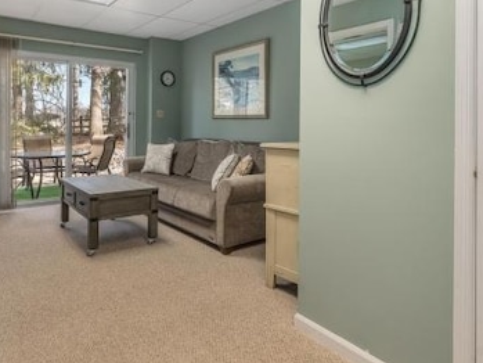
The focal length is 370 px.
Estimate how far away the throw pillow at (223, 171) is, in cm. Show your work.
Edges: (238, 154), (211, 189)
Actual size ≈ 43.3 cm
Apparent size = √((238 - 211)² + (189 - 154)²) = 44 px
Depth = focal length · actual size / apparent size = 370 · 43.3 / 44 = 364.1 cm
